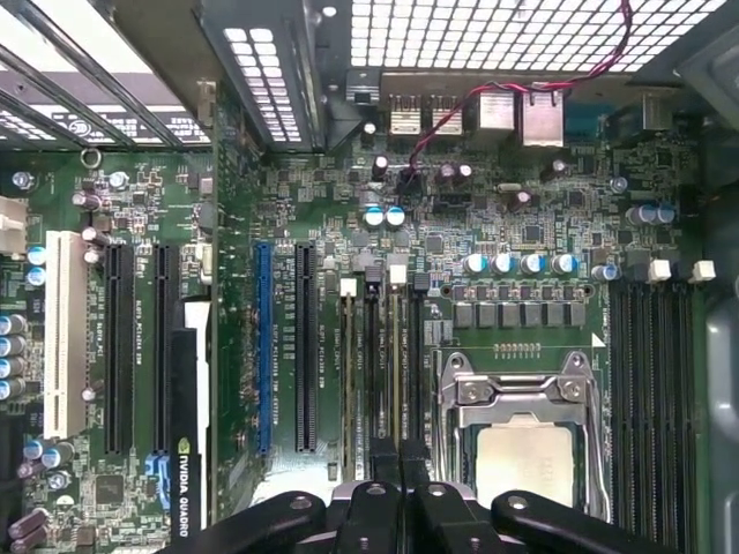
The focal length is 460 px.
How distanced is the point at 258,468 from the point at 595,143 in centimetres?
21.0

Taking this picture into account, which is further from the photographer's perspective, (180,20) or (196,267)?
(196,267)

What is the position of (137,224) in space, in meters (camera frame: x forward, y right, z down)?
(0.203, -0.102, -0.026)

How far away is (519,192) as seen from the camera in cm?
21.0

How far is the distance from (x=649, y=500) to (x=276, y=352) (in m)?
0.183

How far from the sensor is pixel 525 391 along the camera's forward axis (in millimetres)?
204

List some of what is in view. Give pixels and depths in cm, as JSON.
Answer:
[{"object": "CPU socket", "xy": [525, 451], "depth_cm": 20.0}]

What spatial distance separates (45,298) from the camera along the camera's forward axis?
0.608 ft

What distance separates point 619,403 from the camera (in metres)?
0.205

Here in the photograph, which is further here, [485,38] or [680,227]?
[680,227]

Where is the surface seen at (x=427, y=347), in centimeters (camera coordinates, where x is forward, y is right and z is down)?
(20.7, 2.7, 2.9)

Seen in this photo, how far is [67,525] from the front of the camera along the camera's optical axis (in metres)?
0.198

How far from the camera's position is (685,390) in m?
0.208

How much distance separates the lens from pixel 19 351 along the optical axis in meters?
0.195

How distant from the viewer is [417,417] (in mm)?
204

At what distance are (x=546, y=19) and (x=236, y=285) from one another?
0.430 ft

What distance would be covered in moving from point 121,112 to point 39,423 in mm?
135

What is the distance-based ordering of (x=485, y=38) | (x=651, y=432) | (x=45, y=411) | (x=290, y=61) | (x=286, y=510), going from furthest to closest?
(x=651, y=432) → (x=45, y=411) → (x=485, y=38) → (x=290, y=61) → (x=286, y=510)
